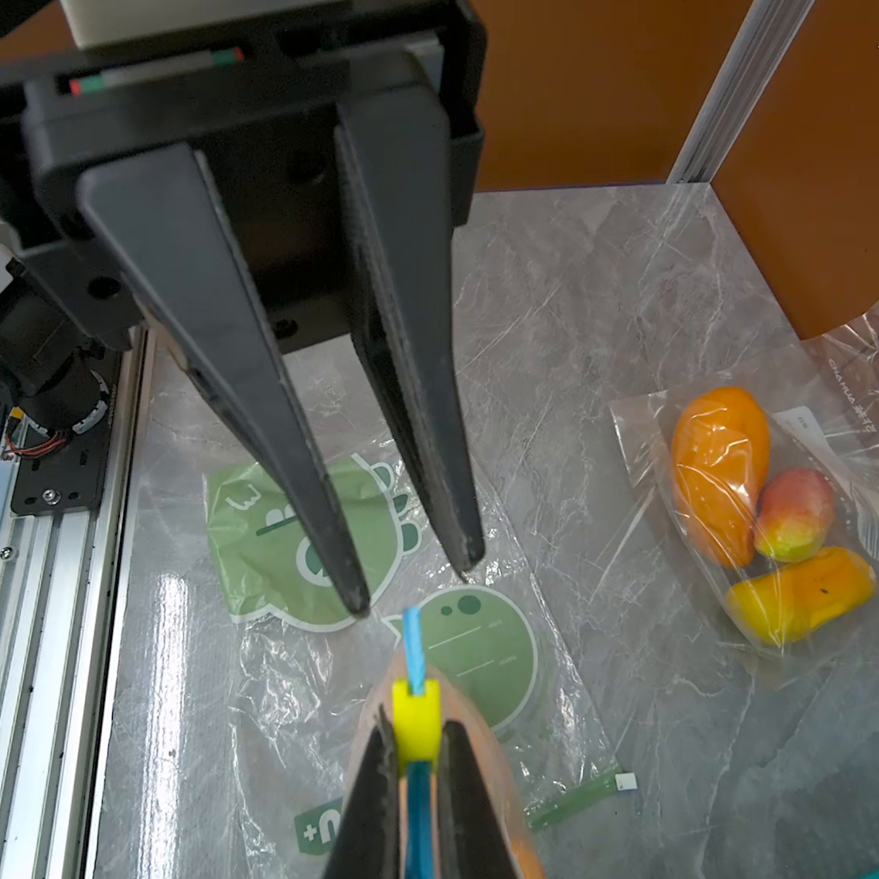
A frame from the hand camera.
Should the end effector go left or right so it's aligned with the mango located at (794, 519)?
right
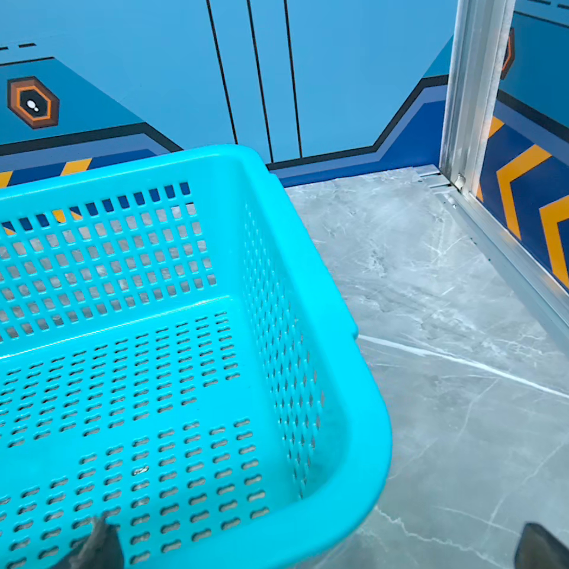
Should the end effector go left or right so it's aligned with the teal perforated basket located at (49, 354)?
left
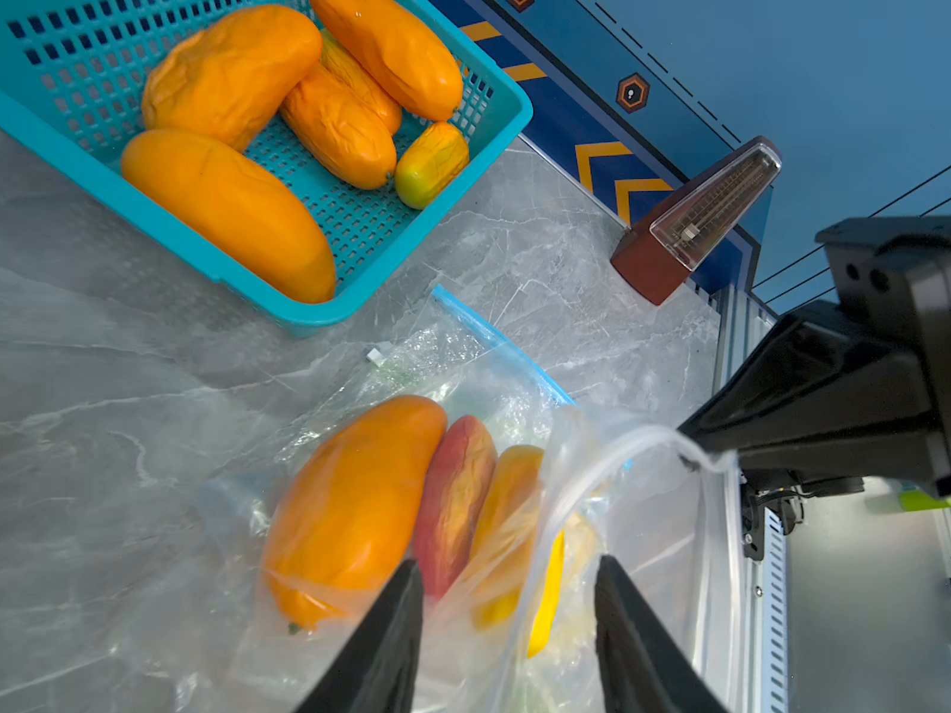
Should the end effector go left or right so it's aligned with the basket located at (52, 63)?
left
